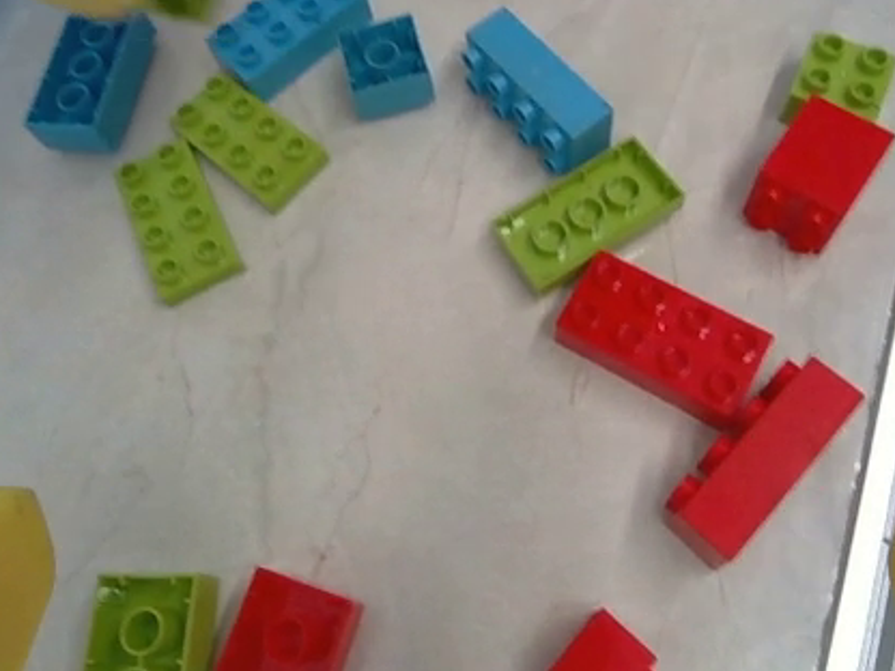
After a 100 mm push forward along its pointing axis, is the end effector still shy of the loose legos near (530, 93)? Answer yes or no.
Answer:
Yes
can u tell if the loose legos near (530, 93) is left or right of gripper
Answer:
right
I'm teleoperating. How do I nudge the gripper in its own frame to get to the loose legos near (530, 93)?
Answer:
Right: 24 mm / down: 23 mm / forward: 226 mm
